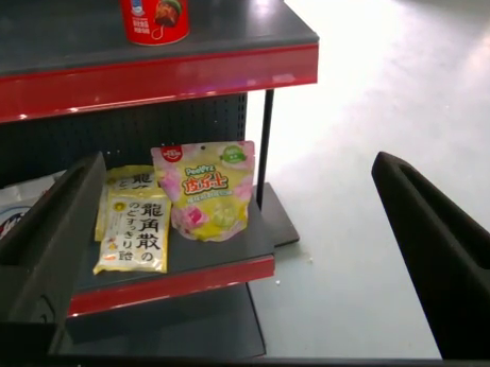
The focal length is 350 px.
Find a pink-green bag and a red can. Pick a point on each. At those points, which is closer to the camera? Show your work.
Pink-green bag: pixel (206, 192), depth ≈ 62.3 cm
Red can: pixel (154, 12), depth ≈ 31.9 cm
Depths: 31.9 < 62.3
Answer: red can
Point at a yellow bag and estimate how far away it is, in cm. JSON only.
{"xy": [133, 232], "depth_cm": 67.1}
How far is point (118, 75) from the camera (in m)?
0.322
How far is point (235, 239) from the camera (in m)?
0.696
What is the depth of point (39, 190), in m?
0.705
